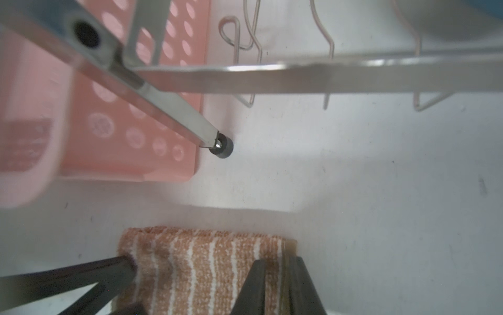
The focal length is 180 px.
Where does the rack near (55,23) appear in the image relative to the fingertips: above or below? Above
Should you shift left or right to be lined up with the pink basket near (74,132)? Left
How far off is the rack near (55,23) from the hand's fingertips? 109 millimeters
